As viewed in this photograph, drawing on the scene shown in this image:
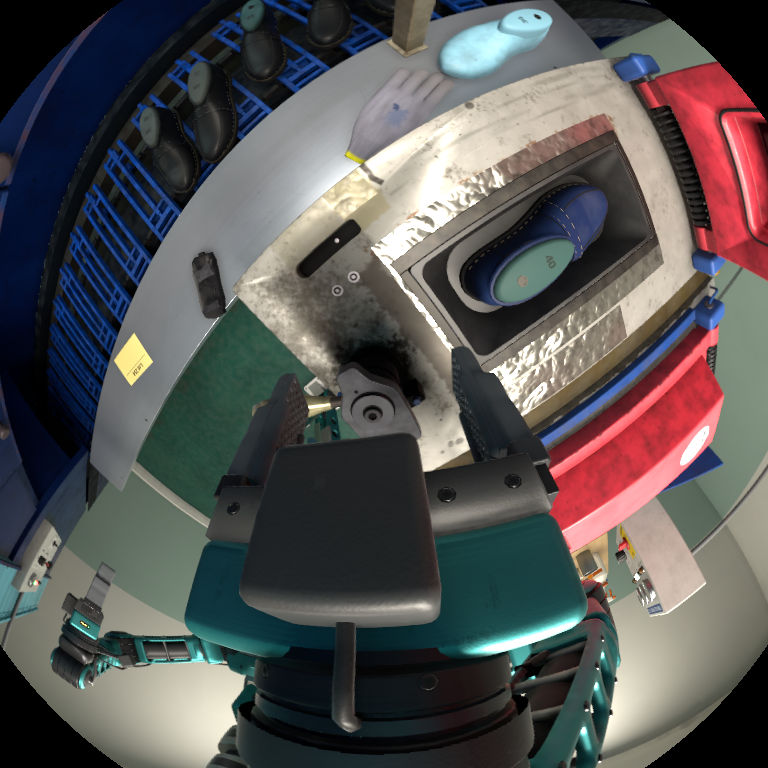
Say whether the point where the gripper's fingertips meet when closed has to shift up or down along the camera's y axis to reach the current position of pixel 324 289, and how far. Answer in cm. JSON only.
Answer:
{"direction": "up", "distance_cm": 10.0}

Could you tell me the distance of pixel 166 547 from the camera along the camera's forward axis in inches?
62.88

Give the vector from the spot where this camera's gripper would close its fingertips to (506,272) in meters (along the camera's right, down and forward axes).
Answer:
(0.129, -0.111, 0.091)

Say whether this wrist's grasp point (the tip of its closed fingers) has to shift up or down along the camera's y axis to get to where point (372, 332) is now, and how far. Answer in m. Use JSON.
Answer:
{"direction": "up", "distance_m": 0.056}

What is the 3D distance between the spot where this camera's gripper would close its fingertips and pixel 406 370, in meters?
0.183

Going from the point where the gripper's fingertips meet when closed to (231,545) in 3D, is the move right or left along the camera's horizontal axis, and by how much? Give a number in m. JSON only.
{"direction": "left", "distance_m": 0.036}

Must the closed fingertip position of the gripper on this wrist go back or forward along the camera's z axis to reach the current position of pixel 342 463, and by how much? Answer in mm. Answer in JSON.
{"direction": "back", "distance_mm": 107}

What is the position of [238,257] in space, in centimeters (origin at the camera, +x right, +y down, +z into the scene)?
(-22.2, -19.3, 35.8)

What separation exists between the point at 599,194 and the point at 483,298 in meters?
0.239

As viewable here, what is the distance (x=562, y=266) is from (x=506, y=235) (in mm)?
88

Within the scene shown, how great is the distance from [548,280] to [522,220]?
0.101 metres

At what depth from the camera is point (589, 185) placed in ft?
0.755

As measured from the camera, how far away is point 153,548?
148.6 cm

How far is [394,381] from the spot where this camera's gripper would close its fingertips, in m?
0.129

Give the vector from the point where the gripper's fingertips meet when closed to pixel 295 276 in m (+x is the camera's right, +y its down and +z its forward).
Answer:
(-0.091, -0.115, 0.119)

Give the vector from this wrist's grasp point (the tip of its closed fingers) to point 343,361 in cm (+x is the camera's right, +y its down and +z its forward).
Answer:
(-4.3, -2.5, 17.2)

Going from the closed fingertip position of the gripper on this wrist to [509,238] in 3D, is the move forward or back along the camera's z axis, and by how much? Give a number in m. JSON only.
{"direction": "forward", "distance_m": 0.124}

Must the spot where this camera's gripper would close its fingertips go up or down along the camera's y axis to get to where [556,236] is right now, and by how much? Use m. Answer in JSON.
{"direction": "up", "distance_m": 0.156}

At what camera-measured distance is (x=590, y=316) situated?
0.299 meters

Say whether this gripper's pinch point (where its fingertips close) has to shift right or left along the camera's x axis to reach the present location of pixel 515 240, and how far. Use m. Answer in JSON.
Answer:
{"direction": "right", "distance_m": 0.156}
